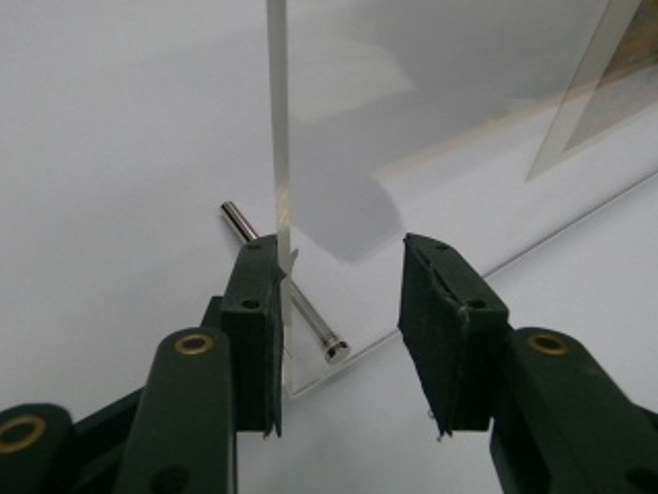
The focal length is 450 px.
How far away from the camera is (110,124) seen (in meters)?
0.174

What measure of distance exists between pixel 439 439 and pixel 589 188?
13.8 cm

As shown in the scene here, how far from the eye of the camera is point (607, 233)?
0.191 m

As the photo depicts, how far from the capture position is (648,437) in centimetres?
5.2

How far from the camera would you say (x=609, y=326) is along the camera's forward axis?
16.7 centimetres

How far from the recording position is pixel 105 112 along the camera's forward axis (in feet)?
0.580

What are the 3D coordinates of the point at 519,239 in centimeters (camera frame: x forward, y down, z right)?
(18.1, -0.3, 7.5)

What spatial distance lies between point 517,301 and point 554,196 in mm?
61

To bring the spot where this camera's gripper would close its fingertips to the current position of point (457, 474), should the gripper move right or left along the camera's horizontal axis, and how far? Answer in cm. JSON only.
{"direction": "right", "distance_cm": 3.4}

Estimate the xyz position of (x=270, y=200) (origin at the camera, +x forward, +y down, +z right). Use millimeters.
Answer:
(168, -17, -22)

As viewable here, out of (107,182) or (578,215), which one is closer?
(107,182)

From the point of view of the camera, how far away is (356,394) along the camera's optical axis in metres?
0.135

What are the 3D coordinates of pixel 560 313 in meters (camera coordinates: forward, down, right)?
(0.165, 0.024, 0.082)

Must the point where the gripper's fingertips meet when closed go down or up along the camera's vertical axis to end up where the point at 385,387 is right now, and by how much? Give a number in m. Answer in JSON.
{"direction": "down", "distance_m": 0.036}

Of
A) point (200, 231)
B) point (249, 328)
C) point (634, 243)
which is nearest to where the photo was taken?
point (249, 328)

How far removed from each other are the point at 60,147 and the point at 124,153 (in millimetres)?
24

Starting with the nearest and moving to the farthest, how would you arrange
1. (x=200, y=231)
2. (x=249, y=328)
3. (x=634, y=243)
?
1. (x=249, y=328)
2. (x=200, y=231)
3. (x=634, y=243)

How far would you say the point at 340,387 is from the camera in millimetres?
135

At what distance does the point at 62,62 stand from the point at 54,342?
13.0 centimetres

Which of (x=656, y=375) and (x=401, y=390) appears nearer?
(x=401, y=390)

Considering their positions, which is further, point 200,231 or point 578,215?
point 578,215

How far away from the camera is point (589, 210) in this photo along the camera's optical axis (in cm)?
19.9

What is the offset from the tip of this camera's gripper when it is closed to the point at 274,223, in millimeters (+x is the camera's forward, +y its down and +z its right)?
(49, -16, -22)

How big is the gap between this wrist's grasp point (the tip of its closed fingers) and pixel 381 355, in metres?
0.043

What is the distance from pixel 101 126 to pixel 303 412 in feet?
0.442

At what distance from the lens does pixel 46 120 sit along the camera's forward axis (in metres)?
0.169
